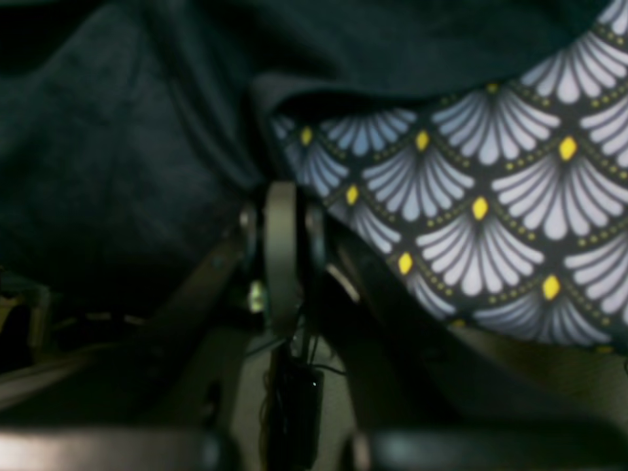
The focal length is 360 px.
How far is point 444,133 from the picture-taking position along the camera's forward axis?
0.365ft

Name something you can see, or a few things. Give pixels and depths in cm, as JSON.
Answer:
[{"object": "T-shirt", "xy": [71, 163], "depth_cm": 14.2}]

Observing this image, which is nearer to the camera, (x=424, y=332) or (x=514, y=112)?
(x=424, y=332)

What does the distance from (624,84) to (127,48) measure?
0.165m

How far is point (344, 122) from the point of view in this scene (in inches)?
4.73

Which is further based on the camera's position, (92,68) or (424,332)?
(92,68)

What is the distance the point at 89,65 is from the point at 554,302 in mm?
182

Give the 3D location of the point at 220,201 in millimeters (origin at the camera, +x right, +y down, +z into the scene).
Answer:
(-32, -12, 122)

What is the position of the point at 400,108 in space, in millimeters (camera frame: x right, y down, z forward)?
(27, -41, 116)

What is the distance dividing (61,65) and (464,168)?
159 millimetres

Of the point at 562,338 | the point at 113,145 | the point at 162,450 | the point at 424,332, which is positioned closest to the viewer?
the point at 162,450

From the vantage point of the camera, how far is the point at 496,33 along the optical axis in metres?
0.108

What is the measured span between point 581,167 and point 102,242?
163mm

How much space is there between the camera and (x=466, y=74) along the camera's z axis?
0.111 m

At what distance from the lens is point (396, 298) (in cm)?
7.1

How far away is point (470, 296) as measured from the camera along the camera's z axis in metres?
0.105

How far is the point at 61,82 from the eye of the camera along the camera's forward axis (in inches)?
5.53

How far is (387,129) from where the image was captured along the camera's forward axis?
0.382 ft
